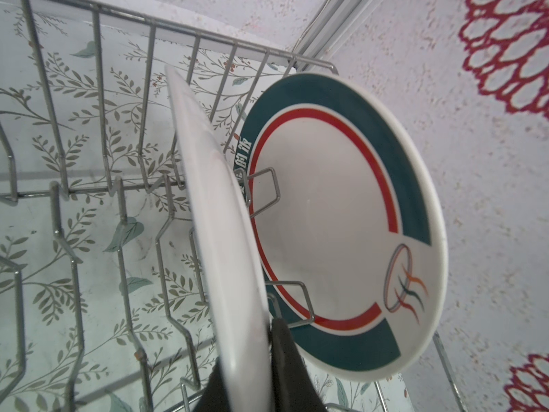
How far from the camera would you say the upright plate at (214,199) is? Report lengths in mm.
75 mm
I want to know how far the surface at (527,162) is from the camera. Report lengths in mm.
247 mm
Say the depth of the surface at (144,232). Report lengths in mm.
192 mm
Work out how far the surface at (519,366) is from the camera's viewpoint. Report lengths in mm.
278 mm
